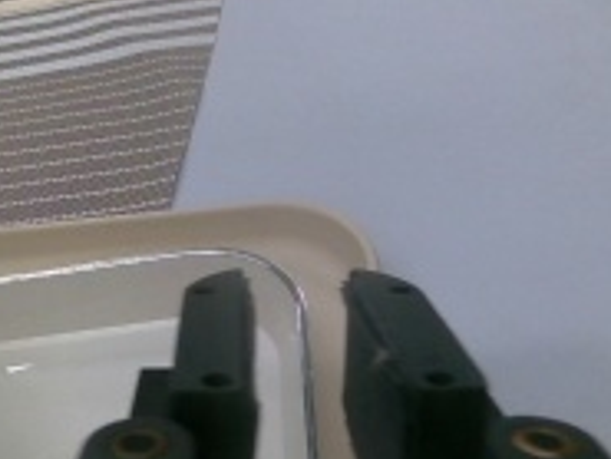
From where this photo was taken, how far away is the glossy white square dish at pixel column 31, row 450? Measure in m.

0.169 m.

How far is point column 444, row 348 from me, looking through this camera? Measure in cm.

8.5 cm.

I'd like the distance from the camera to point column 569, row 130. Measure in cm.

24.7 cm.

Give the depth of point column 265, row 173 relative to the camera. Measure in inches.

10.0 in.

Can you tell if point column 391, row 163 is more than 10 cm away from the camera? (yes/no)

Yes.

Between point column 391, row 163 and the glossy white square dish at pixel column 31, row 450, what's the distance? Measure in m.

0.145 m.

